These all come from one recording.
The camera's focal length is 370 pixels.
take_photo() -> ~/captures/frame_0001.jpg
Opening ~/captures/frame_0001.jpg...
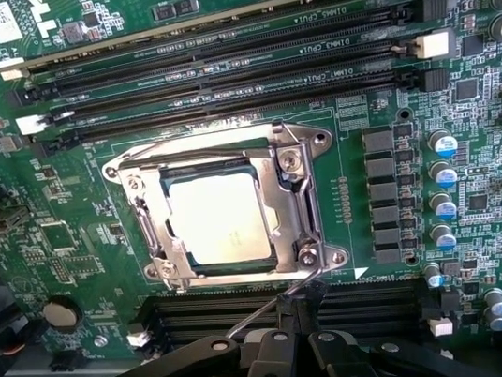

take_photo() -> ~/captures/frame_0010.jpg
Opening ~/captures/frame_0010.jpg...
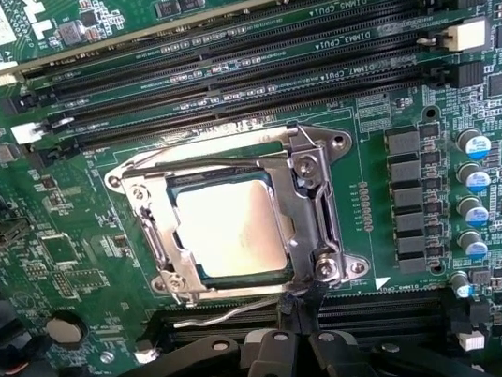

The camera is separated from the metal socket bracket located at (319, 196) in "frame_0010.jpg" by 13.9 cm.
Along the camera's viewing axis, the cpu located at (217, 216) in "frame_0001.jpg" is 15.9 cm out.
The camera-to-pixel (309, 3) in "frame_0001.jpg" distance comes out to 12.5 cm.
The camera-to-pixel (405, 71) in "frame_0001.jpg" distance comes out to 12.0 cm.
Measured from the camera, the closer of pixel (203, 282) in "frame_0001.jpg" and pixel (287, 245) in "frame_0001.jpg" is pixel (287, 245) in "frame_0001.jpg".
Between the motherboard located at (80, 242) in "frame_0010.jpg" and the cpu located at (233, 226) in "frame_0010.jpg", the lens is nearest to the cpu.
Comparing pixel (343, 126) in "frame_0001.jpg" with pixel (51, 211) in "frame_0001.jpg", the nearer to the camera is pixel (343, 126) in "frame_0001.jpg".
